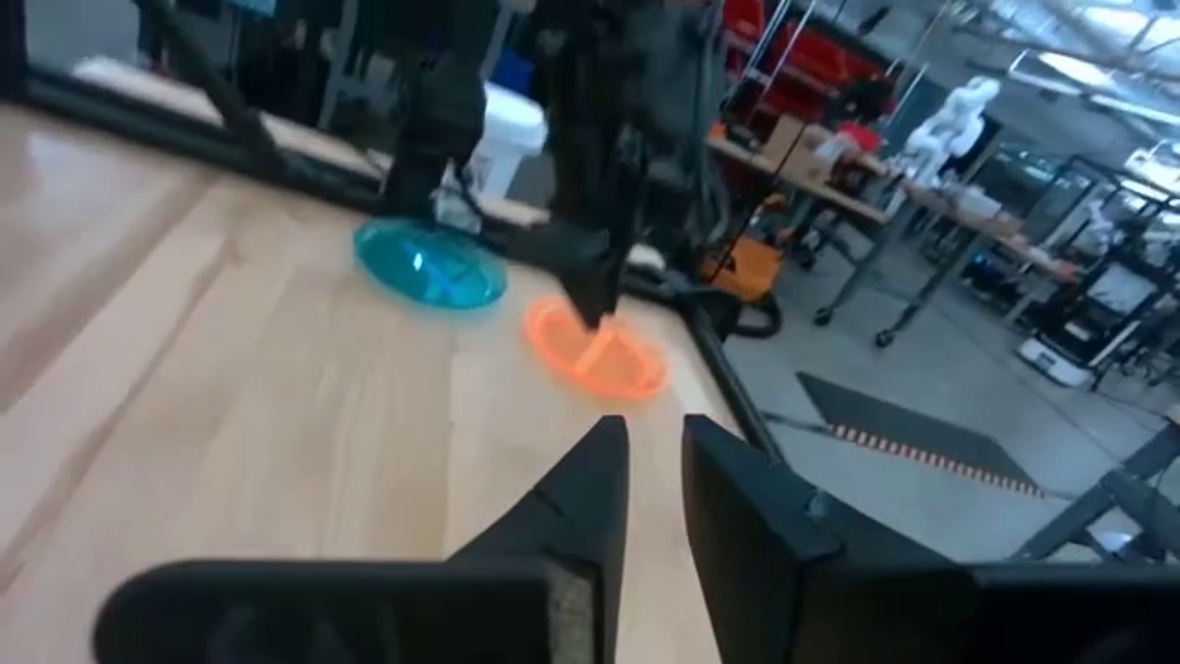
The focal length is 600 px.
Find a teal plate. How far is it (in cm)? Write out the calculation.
Location: (424, 260)
Opposite edges: (355, 247), (506, 283)
Size in the image = sqrt((506 - 355)**2 + (283 - 247)**2) = 155 px
True size ~ 14.8 cm
Depth = focal length * true size / size in the image = 600 * 14.8 / 155 = 57.3 cm
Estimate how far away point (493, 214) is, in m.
0.72
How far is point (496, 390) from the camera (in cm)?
48.5
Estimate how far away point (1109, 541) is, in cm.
249.7
